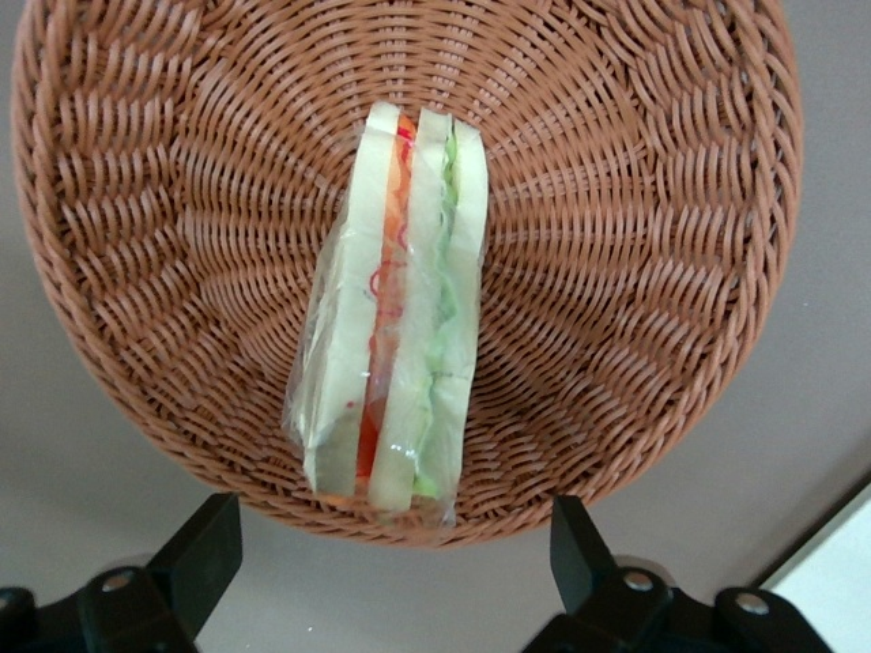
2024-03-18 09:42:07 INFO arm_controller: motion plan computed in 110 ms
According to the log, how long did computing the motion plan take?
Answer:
110 ms
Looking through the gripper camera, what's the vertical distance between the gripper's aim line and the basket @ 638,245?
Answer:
up: 79 mm
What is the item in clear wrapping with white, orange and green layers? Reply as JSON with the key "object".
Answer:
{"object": "sandwich"}
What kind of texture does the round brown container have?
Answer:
A woven wicker texture
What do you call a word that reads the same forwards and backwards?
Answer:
A palindrome
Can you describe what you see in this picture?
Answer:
A plastic-wrapped sandwich with white bread and orange and green fillings lies in a round woven basket on a grey surface, with two black gripper fingers at the bottom edge.
